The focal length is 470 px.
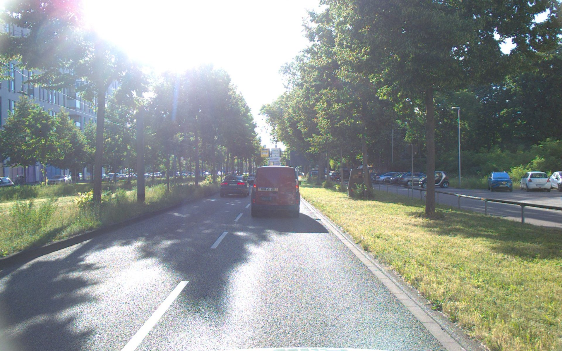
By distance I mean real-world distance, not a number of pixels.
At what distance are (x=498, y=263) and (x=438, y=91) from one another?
8674 mm

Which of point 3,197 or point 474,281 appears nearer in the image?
point 474,281

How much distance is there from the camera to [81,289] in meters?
6.31

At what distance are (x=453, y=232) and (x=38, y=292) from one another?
9.51 metres

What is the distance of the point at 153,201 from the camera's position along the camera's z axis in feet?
69.8

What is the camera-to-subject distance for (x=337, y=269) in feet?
25.6

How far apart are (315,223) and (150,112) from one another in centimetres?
1393

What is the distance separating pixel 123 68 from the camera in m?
15.9

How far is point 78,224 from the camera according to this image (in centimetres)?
1109

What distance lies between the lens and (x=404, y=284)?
667 cm

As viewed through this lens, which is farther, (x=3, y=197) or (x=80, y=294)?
(x=3, y=197)

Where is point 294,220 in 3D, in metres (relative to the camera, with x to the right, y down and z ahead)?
(0.28, 1.54, 15.99)

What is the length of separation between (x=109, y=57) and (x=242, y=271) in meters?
12.3

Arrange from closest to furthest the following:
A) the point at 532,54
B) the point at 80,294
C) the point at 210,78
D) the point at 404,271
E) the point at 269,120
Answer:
the point at 80,294, the point at 404,271, the point at 532,54, the point at 210,78, the point at 269,120

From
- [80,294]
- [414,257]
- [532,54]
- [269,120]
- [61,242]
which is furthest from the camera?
[269,120]

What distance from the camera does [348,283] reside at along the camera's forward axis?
684cm

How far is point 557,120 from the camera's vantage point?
7867cm

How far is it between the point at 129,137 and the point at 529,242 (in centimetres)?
4864

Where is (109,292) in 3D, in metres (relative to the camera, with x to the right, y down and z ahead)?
(-2.29, 1.49, 6.14)

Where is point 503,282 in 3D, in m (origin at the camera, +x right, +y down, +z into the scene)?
(2.91, 1.40, 6.29)

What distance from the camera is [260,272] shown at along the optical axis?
7.44m

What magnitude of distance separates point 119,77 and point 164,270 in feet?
32.7

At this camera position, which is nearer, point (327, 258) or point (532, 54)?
point (327, 258)
